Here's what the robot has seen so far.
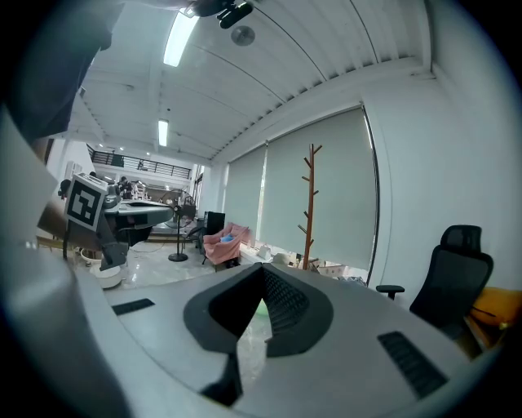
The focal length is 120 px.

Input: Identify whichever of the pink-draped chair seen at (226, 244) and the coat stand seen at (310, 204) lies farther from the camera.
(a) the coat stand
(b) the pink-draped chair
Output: (b)
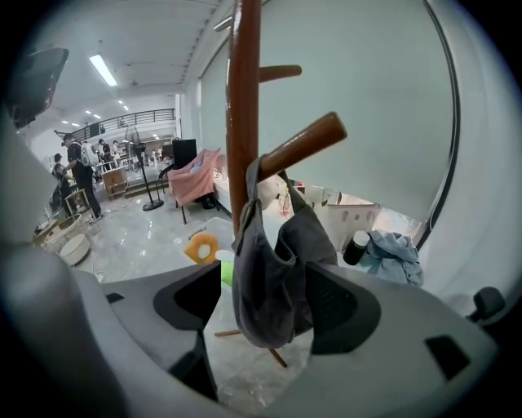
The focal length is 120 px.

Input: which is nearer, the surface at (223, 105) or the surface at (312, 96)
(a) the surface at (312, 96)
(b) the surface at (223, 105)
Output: (a)
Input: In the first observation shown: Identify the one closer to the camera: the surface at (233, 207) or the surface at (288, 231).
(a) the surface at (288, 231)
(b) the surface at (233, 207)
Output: (a)
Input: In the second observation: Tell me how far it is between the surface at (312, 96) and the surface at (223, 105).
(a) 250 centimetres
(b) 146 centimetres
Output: (b)
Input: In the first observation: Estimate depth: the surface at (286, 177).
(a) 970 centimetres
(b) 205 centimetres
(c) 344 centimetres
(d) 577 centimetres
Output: (b)
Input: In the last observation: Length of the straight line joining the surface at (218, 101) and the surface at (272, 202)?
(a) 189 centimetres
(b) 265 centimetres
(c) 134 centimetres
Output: (a)
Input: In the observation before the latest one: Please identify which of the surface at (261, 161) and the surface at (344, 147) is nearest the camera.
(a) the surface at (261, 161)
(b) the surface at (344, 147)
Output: (b)
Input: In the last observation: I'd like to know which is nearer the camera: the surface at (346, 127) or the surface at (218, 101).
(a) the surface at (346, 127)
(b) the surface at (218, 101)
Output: (a)
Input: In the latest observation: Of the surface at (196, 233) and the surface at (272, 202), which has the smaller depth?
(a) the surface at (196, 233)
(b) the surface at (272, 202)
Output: (a)
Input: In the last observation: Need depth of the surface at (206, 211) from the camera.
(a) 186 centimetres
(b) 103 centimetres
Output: (a)
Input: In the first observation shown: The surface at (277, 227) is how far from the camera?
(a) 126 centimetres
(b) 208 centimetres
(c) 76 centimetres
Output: (b)
